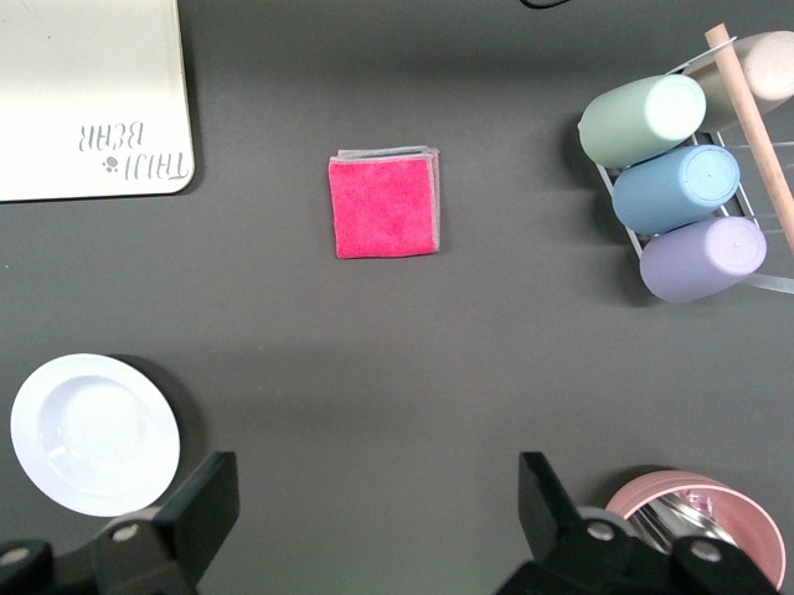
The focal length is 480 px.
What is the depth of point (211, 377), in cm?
61.9
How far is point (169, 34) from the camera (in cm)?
55.0
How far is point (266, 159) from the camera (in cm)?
56.8
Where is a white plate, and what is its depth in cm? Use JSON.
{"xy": [96, 434], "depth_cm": 63.8}
